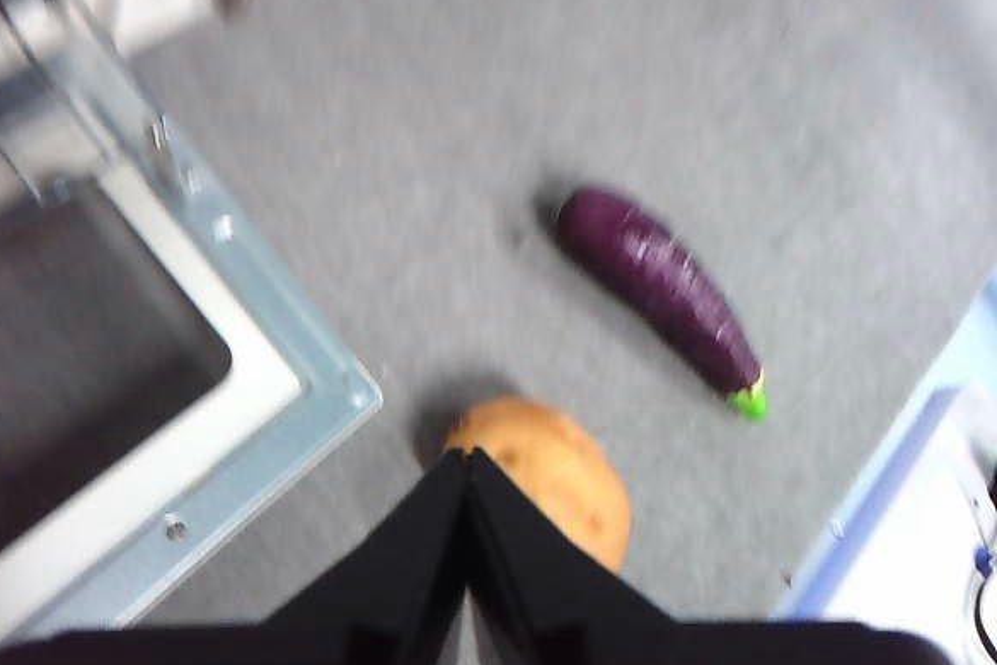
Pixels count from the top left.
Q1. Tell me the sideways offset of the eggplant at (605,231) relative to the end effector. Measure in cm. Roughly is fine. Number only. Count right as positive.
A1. +7

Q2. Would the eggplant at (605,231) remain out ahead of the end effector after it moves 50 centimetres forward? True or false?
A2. false

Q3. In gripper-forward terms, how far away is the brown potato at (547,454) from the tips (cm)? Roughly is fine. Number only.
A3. 18

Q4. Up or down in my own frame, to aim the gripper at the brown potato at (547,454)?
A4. down

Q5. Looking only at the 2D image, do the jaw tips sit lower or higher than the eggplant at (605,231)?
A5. lower

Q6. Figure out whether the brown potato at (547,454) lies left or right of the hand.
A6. right

